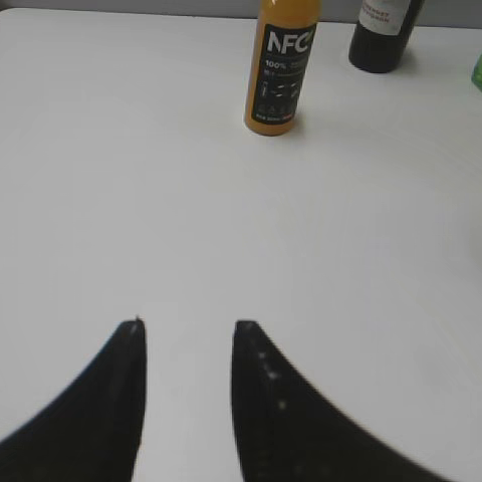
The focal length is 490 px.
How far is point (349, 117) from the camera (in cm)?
53.6
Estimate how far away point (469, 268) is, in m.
0.41
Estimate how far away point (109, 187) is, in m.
0.48
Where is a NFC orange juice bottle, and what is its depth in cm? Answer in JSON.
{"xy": [285, 29], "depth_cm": 42.5}
